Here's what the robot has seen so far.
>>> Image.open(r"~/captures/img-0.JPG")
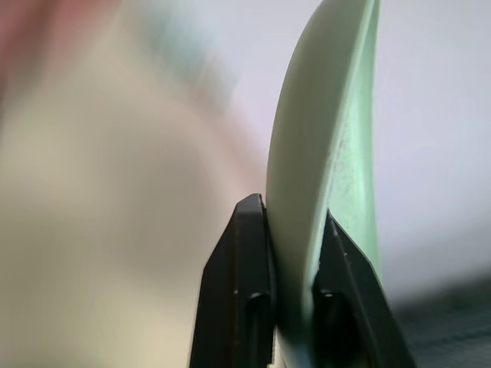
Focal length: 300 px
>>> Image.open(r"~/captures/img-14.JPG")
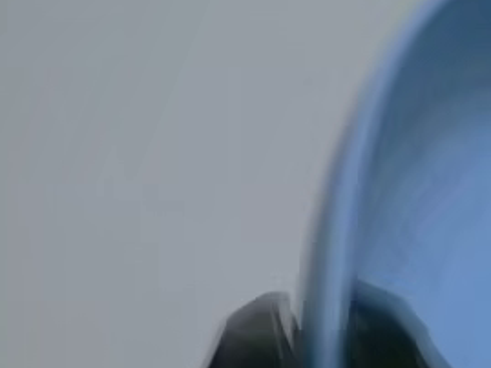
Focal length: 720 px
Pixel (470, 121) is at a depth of 145 mm.
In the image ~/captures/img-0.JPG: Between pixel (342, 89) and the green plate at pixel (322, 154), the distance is 14 mm.
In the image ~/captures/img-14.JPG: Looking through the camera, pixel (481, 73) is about 148 mm away.
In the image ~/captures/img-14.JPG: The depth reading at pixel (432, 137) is 140 mm.
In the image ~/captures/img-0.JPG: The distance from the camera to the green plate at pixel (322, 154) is 61 mm.
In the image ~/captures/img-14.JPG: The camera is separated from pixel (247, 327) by 78 mm.
